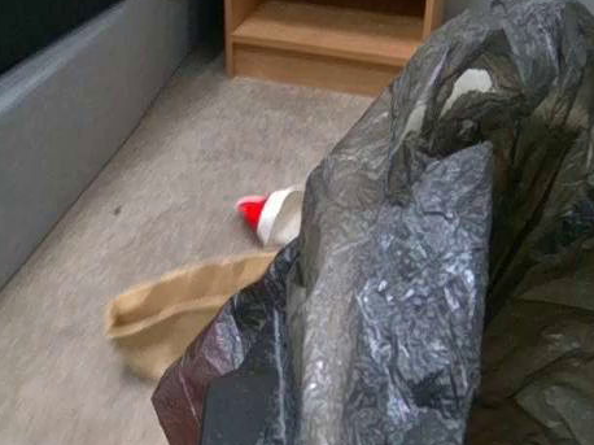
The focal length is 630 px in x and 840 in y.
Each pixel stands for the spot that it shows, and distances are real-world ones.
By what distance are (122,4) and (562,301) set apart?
87.6 centimetres

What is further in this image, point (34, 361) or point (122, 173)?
point (122, 173)

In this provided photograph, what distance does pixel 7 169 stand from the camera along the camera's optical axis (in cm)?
74.3

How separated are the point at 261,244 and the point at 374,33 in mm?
577

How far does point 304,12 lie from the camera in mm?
1362

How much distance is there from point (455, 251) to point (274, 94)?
110.7 centimetres

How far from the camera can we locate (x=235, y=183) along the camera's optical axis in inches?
38.46

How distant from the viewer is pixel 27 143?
2.568ft

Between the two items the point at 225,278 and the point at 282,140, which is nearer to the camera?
the point at 225,278

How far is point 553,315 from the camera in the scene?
8.13 inches

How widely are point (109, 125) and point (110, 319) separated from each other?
371 millimetres

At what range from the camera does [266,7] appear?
136.7 centimetres

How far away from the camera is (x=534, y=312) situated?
20.6 cm

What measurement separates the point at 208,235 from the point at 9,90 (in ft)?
0.950

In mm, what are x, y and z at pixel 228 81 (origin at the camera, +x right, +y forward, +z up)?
(-134, 1241, 200)

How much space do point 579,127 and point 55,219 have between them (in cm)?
81.7

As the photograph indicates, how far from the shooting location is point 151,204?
0.919 metres

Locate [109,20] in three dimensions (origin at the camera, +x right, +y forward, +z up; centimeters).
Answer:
(-27.6, 93.9, 22.0)

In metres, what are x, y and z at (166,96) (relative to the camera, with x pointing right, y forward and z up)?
(-0.240, 1.168, 0.169)

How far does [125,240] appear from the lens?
0.866 m
